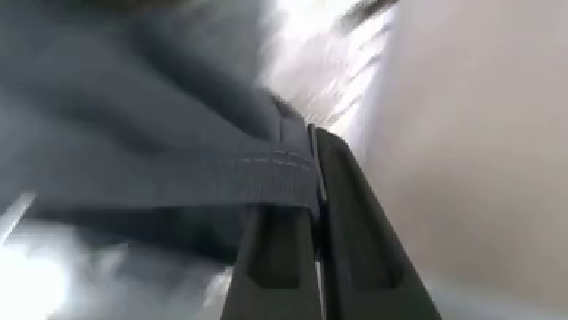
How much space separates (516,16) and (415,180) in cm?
36.4

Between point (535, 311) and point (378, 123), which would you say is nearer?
point (535, 311)

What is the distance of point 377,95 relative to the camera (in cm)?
105.0

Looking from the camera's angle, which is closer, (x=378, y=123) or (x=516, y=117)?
(x=516, y=117)

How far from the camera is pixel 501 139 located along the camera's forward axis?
0.860m

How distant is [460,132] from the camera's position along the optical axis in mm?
912

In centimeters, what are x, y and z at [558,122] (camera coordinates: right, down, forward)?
(46.1, -6.4, 81.0)

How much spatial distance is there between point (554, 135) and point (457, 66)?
23.1 cm

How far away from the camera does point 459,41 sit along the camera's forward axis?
966 mm

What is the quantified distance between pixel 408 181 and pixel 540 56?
0.328m

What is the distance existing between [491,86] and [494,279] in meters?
0.352

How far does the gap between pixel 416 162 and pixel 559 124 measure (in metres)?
0.255

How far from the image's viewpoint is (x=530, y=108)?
0.843 meters

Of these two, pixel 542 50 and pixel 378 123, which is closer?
pixel 542 50

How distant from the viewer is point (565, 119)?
804 mm

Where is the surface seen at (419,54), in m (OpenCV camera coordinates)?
(0.287, -0.224, 1.015)

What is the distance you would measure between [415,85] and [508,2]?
0.232 m

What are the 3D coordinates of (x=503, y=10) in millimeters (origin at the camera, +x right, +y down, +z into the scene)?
(423, -290, 927)

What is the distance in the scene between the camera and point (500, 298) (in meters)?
0.794

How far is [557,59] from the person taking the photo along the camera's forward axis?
2.754 feet

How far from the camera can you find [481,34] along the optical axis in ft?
3.086
